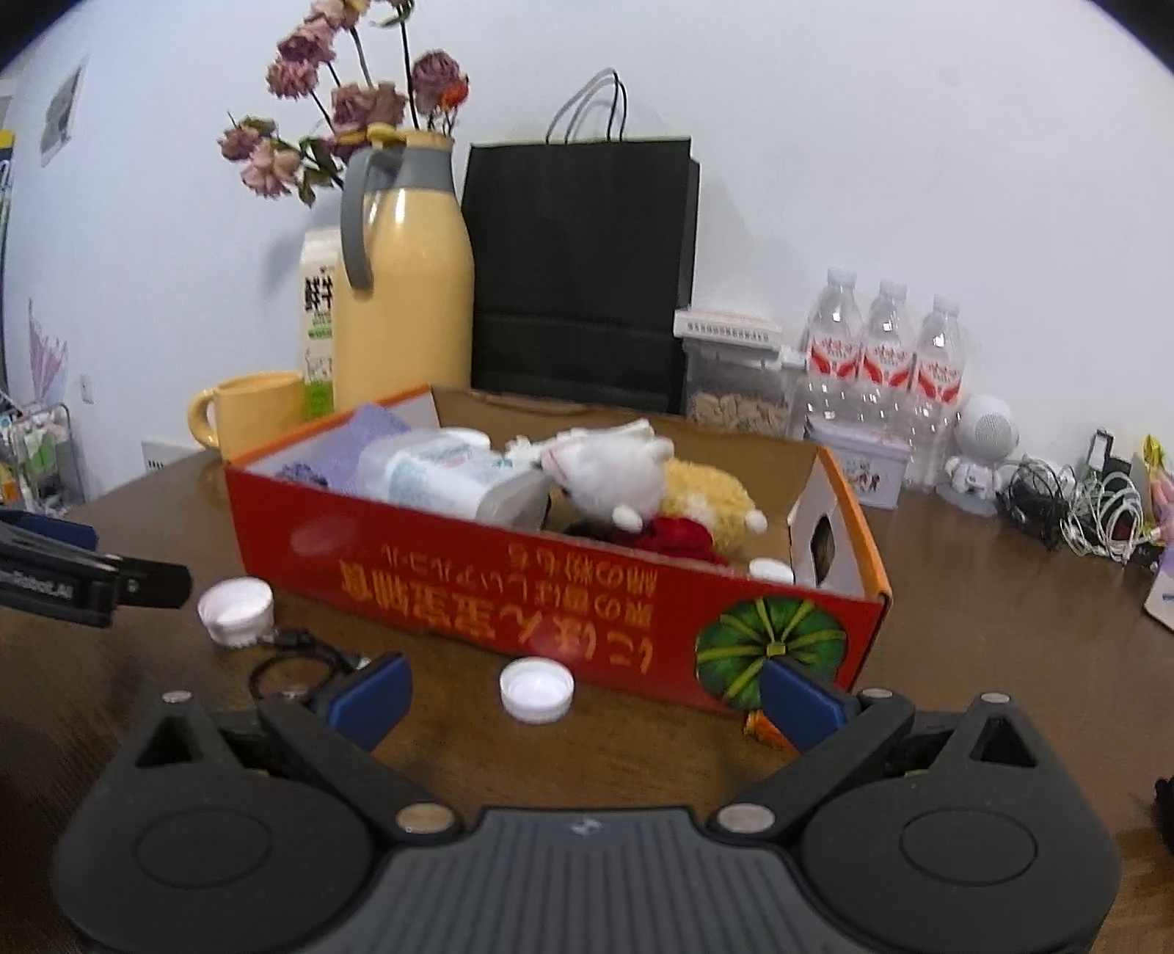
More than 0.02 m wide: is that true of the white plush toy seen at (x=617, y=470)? Yes
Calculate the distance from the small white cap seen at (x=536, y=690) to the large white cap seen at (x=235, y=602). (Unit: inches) 6.2 in
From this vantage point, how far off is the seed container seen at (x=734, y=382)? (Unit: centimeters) 48.4 cm
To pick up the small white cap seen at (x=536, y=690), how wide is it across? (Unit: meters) 0.030 m
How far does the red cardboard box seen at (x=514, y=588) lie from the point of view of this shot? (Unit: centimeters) 21.7 cm
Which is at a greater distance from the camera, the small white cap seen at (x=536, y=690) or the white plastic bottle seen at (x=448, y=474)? The white plastic bottle
